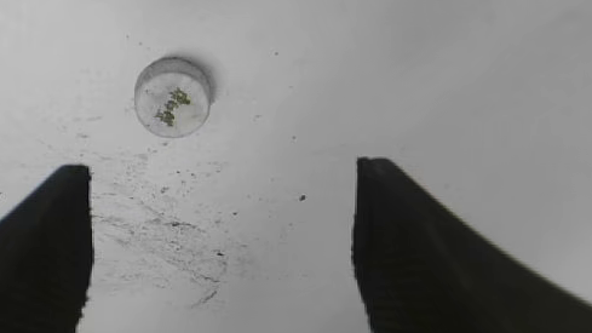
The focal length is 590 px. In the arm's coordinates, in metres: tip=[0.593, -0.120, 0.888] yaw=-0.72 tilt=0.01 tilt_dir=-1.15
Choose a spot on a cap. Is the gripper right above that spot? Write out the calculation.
Cap: pixel (172, 97)
Where the gripper would land: (217, 26)
Offset right in the picture ≈ -0.017 m
Offset up in the picture ≈ -0.023 m
Picture right, in the arm's axes = (cos(yaw), sin(yaw)) = (cos(-0.72), sin(-0.72)) = (0.752, -0.659)
Picture up, in the arm's axes = (-sin(yaw), cos(yaw)) = (0.659, 0.752)
Move = offset right × picture right + offset up × picture up = -0.017 × (0.752, -0.659) + (-0.023) × (0.659, 0.752) = (-0.028, -0.006) m
Target = tip + move = (0.593, -0.120) + (-0.028, -0.006) = (0.565, -0.126) m
Length of the move = √((-0.028)² + (-0.006)²) = 0.029 m
Lined up (within 0.02 m)? 0.029 ≥ 0.02, so no
